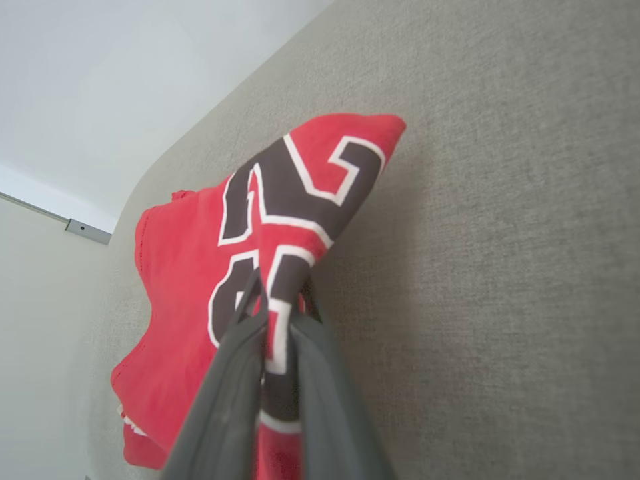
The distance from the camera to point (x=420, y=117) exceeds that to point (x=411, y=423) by 59 mm.
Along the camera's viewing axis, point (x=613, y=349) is 89 mm out.
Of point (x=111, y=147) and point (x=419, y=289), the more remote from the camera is point (x=111, y=147).
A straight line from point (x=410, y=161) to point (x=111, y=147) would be 762 mm long.
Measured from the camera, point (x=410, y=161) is 164 mm away.
